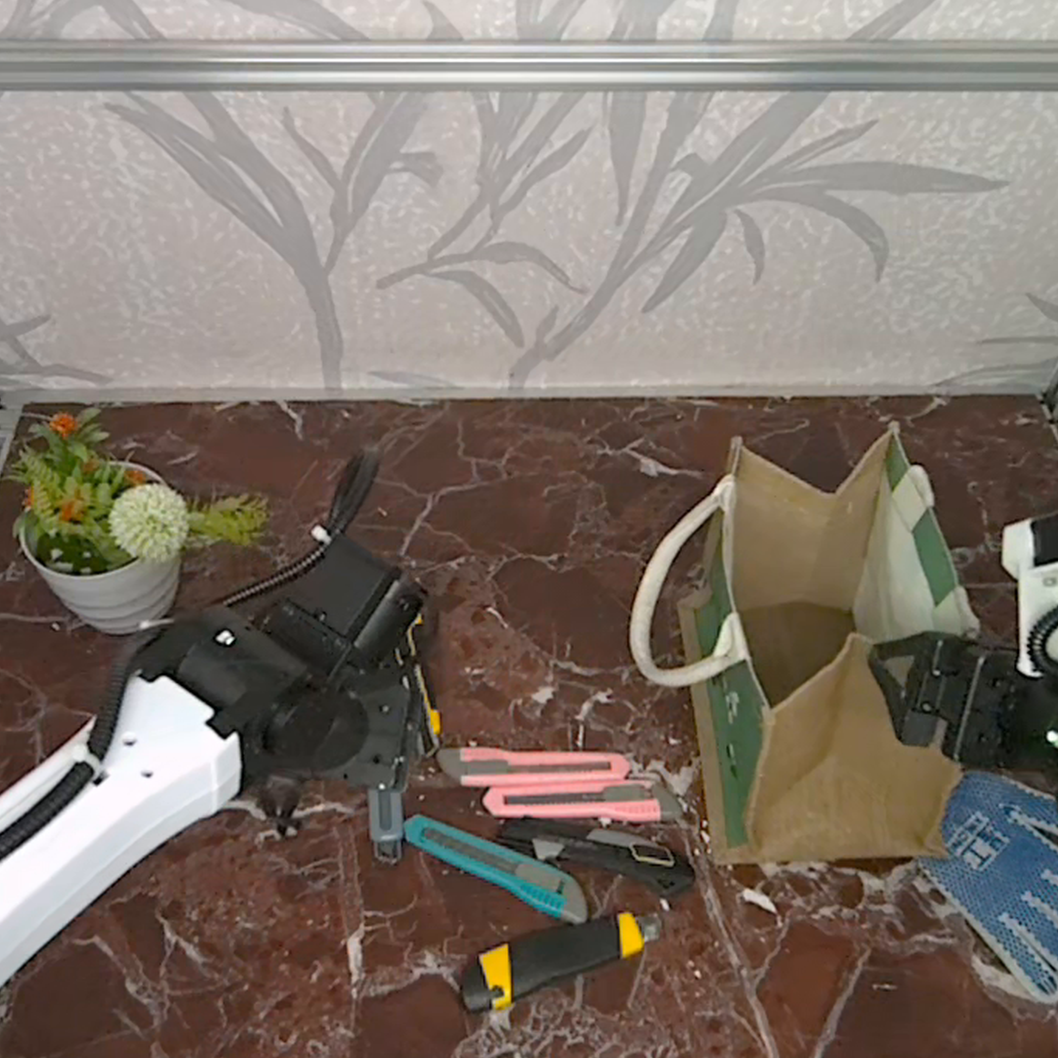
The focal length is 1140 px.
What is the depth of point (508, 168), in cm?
106.6
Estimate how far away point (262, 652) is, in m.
0.563
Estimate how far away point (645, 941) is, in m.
0.860
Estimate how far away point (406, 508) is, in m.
1.141
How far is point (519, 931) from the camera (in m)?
0.874
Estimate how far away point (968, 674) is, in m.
0.623
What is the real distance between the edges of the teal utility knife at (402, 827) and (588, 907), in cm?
16.0
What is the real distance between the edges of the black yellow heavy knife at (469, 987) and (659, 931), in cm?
15.0
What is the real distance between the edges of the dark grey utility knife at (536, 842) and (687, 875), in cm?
12.0
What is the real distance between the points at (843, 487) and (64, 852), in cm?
61.3
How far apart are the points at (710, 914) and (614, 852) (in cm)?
8.5
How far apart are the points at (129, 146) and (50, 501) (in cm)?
34.8
